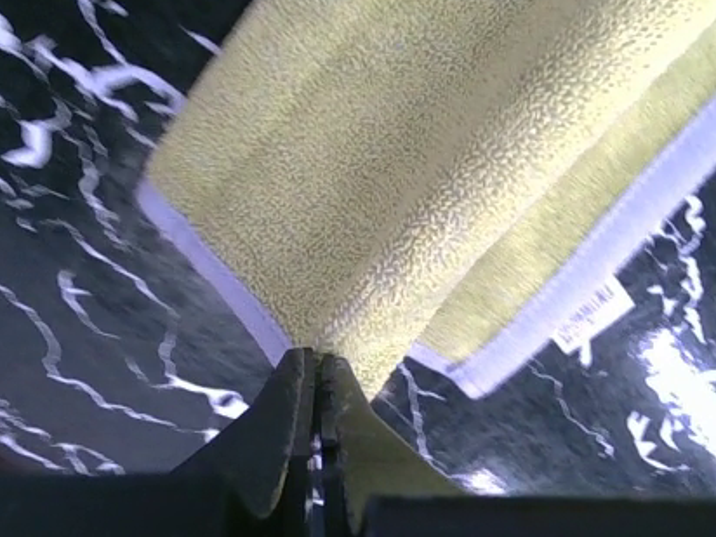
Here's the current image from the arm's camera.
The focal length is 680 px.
1. Which one's nearer, the point at column 296, row 150 or the point at column 146, row 292?
Should be the point at column 296, row 150.
2. Checking: how far is the point at column 635, row 407 from my camera right now?
It's about 26.6 cm away.
3. How far away does the point at column 145, row 110 sit from the point where this was shot?
20.2 cm from the camera.
4. What's the extra depth of the point at column 132, row 339 beyond the point at column 536, row 105?
7.7 cm.
5. From where this photo was taken, how far away is the point at column 577, row 318?
I'd say 24.8 cm.
6. Between the point at column 296, row 150 and the point at column 146, row 292, what's the distance?
~7.8 cm
7. The point at column 536, row 105 is how far from the point at column 145, row 110?
approx 11.6 cm
